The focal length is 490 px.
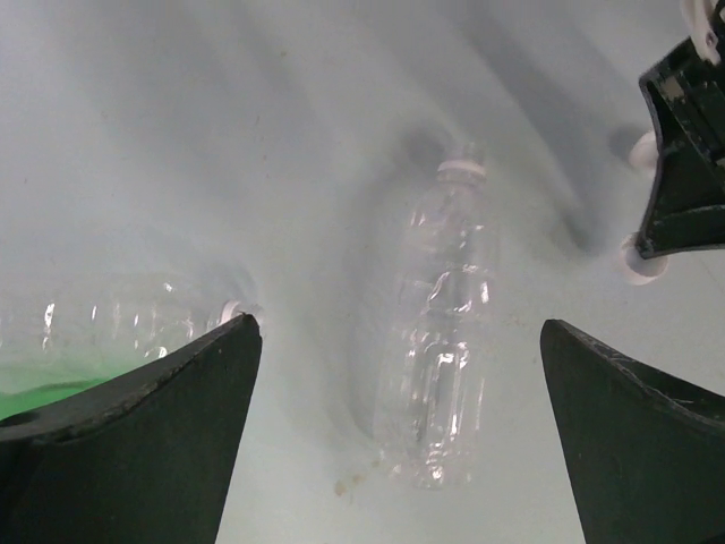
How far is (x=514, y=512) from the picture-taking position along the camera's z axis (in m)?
0.300

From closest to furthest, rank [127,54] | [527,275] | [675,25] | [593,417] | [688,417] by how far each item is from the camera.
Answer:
[688,417] → [593,417] → [527,275] → [675,25] → [127,54]

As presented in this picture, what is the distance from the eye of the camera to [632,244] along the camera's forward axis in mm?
298

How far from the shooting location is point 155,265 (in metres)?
0.361

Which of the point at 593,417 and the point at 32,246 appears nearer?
the point at 593,417

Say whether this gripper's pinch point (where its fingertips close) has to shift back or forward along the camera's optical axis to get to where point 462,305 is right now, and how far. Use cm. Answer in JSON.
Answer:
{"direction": "forward", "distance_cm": 18.0}

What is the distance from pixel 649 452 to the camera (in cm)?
8.0

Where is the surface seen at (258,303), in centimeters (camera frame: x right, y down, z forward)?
(-7.1, 2.2, 34.6)

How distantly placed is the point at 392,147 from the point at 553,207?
124mm

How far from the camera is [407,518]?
0.307 metres

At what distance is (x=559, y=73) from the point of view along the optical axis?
0.354 meters

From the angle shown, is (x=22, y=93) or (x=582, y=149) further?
(x=22, y=93)

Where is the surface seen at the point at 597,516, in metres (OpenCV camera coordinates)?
(0.052, 0.054, 0.103)

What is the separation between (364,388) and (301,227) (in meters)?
0.121

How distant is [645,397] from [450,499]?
25.6cm

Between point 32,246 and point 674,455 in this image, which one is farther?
point 32,246

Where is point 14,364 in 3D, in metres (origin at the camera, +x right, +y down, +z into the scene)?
(-0.237, 0.063, 0.351)

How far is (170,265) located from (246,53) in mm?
175

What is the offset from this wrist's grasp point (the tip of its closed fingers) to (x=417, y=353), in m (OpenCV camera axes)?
(0.027, 0.036, 0.177)

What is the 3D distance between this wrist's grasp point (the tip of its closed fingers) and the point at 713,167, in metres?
0.171

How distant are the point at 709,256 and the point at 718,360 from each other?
7.1cm

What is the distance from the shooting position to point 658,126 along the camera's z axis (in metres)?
0.226

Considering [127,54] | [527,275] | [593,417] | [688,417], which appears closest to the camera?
[688,417]

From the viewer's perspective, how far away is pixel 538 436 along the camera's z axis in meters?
0.307

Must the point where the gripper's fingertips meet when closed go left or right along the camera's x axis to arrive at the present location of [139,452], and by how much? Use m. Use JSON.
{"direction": "left", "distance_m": 0.049}

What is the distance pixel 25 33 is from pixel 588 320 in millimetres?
491

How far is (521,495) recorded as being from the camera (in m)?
0.301
